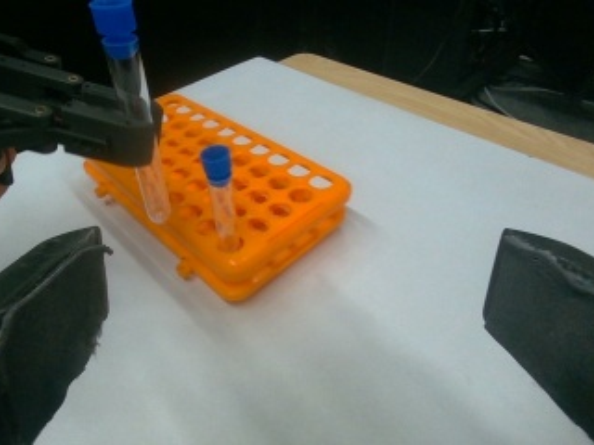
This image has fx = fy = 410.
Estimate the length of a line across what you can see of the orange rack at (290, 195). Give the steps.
True span ≈ 12.6 cm
Opposite edges: (164, 244), (265, 138)
Span in the image = sqrt((265 - 164)^2 + (244 - 138)^2) = 146 px
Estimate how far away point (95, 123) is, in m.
0.175
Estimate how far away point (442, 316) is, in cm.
26.4
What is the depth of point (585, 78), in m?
1.342
